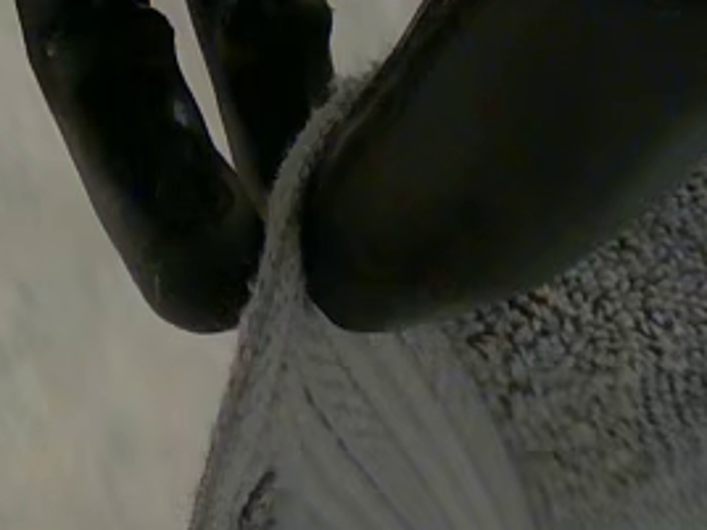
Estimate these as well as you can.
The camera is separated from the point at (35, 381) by 25.3 in.
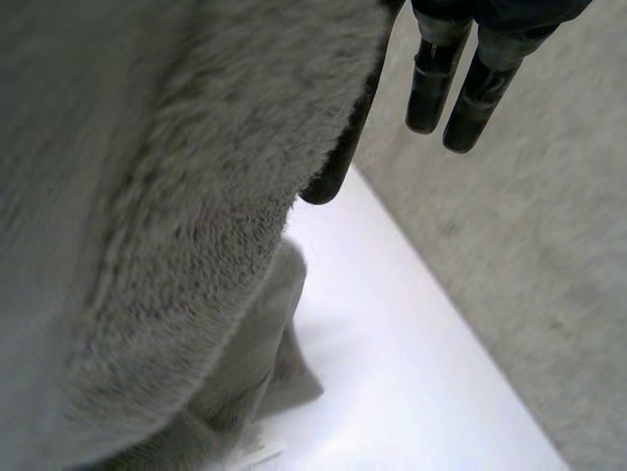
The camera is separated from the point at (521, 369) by 22.3 in.
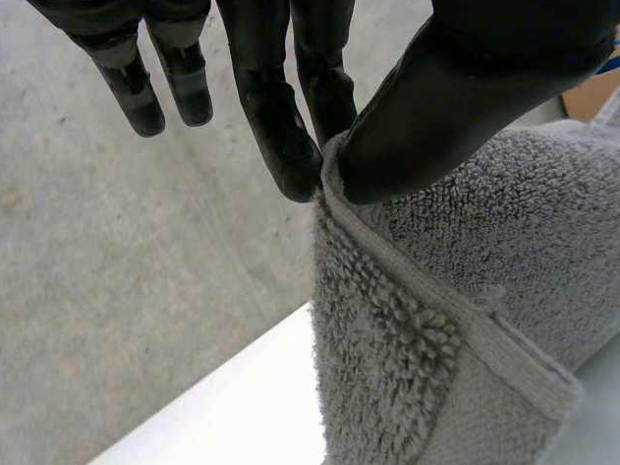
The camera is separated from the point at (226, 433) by 19.4 in.
